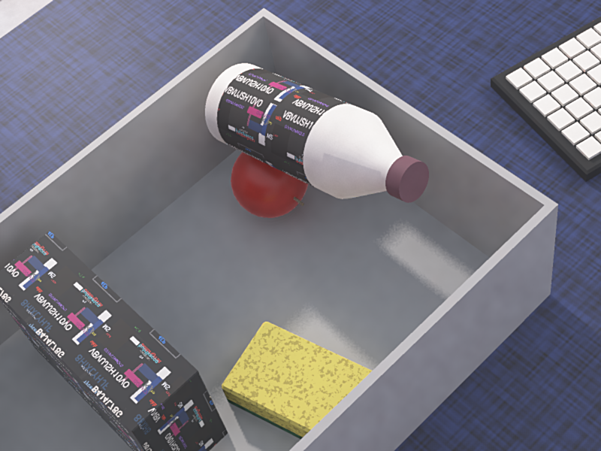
- which farther the box near (108, 352) vs point (141, 232): point (141, 232)
- the sponge near (290, 380) camera depth (cm): 81.8
- Euclidean the sponge near (290, 380)–point (13, 121) (cm): 40.2
- closer one (point (13, 121), the bottle near (310, 135)): bottle near (310, 135)
- sensor-to-point (481, 345) distance (cm): 81.4
- point (74, 445) z distance from camera (cm): 84.1
- camera-to-point (18, 321) distance (cm): 83.4
